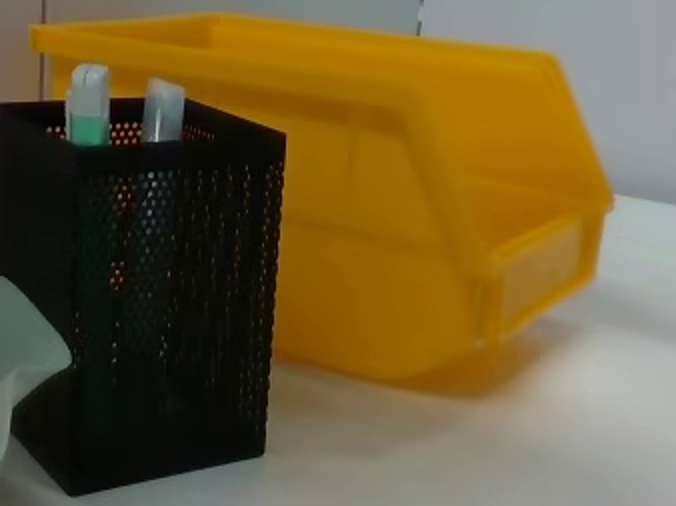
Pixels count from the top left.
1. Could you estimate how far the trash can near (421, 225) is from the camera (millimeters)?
Relative to the camera, the trash can near (421, 225) sits at a depth of 442 millimeters.
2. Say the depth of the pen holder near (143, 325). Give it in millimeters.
Along the camera's viewing axis, the pen holder near (143, 325) is 363 millimeters out.
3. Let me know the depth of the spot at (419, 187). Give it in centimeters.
Seen from the camera, the spot at (419, 187) lies at a depth of 44 centimeters.
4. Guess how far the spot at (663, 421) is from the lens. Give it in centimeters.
The spot at (663, 421) has a depth from the camera of 47 centimeters.
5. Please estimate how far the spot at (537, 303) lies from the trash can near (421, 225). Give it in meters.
The vector from the spot at (537, 303) to the trash can near (421, 225) has a length of 0.07 meters.
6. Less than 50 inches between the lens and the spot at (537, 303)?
Yep.
